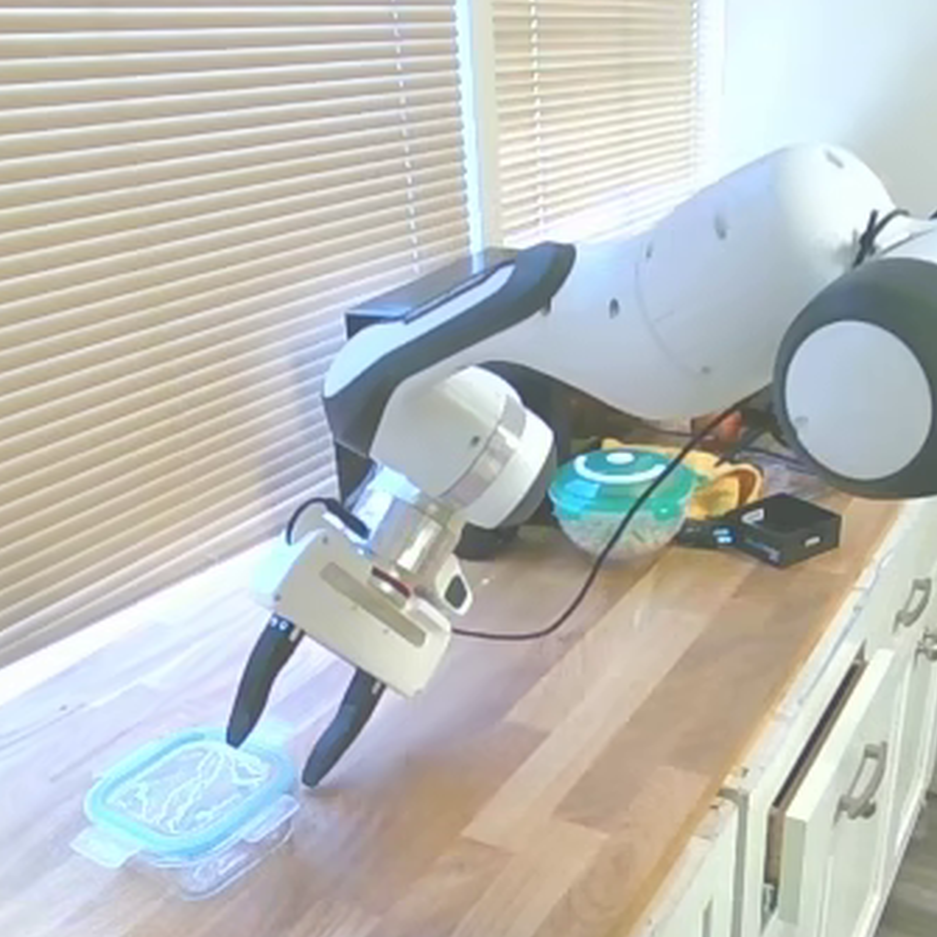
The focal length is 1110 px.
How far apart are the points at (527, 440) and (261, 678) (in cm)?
26.3
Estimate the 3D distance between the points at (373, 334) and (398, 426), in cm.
6.6
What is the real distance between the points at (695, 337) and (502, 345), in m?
0.13
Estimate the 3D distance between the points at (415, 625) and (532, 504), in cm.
17.0
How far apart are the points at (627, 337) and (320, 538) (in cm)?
30.2
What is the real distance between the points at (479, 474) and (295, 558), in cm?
14.7
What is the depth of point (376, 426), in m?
0.75
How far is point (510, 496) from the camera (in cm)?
79.1
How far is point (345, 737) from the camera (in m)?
0.89
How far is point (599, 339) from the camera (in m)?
0.62
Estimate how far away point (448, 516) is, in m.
0.86
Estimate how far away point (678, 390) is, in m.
0.62
